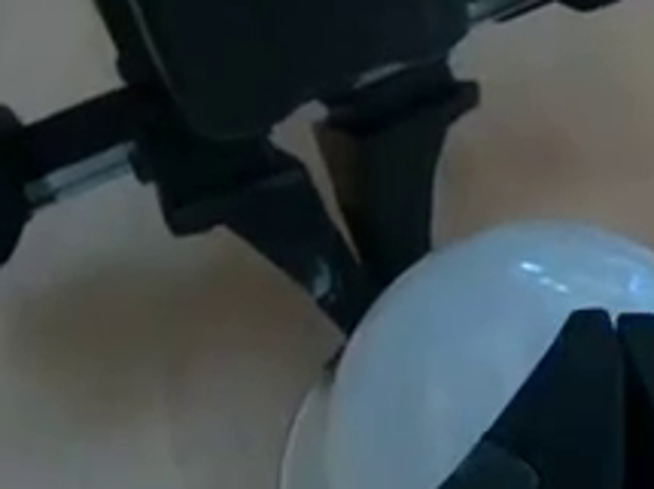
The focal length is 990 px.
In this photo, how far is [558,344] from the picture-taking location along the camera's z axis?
0.09m

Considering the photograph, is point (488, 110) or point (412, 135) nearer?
point (412, 135)

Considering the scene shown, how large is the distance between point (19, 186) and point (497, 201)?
0.14 meters

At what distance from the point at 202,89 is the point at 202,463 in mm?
135

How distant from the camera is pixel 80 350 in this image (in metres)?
0.28

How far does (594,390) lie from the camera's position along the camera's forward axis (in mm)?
82

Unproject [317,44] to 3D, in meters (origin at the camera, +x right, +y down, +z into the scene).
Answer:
(-0.001, -0.032, 0.160)

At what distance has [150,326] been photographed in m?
0.28

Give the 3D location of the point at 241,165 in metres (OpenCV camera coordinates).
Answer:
(-0.016, -0.016, 0.208)

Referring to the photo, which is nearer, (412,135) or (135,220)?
(412,135)

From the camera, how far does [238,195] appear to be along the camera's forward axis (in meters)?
0.21

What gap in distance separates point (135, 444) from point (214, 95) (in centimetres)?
13.6

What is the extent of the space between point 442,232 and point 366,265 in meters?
0.05

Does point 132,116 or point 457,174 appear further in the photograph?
point 457,174

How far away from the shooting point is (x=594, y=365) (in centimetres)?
8.8

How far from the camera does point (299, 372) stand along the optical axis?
27.2 centimetres

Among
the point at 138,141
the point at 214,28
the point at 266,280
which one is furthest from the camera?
the point at 266,280

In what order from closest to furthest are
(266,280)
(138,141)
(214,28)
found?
1. (214,28)
2. (138,141)
3. (266,280)

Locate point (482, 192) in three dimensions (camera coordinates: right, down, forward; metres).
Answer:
(0.046, -0.015, 0.284)

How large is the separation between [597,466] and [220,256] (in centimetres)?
22.0

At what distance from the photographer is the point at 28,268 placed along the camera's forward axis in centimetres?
28.5

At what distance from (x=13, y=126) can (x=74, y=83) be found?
0.310 ft

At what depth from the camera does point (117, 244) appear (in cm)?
28.6
